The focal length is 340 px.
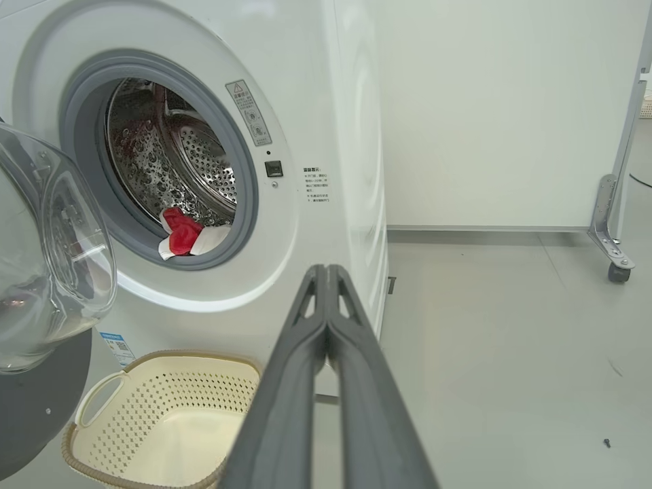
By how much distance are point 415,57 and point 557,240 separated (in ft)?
2.295

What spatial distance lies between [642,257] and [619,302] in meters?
0.254

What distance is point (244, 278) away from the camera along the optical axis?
54.2 centimetres

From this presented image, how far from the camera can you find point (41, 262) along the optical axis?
313mm

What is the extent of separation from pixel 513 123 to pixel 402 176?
294 mm

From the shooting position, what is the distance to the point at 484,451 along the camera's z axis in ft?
1.720

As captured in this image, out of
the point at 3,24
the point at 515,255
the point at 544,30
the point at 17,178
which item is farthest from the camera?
the point at 515,255

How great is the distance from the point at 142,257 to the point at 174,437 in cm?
34.4

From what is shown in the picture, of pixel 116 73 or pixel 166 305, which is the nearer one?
pixel 116 73

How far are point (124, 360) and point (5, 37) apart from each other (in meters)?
0.612

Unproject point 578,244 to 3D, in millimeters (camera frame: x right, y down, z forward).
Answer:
(755, 1, 1029)

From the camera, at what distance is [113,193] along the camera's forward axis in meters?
0.574

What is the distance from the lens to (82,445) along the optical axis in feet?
1.530

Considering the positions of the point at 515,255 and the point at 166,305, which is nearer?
the point at 166,305

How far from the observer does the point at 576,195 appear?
0.920 meters

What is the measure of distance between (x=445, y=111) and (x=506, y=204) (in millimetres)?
314

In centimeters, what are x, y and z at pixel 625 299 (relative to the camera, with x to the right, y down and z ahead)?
(70.3, 13.0, 79.3)

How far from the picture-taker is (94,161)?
0.541 m

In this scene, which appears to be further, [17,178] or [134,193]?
[134,193]

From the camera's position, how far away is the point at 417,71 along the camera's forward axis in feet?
2.819

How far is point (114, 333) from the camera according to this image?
2.220 ft

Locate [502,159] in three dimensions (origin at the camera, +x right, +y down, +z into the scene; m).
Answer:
(0.460, -0.223, 0.915)

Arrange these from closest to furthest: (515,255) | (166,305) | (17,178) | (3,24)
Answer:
1. (17,178)
2. (3,24)
3. (166,305)
4. (515,255)
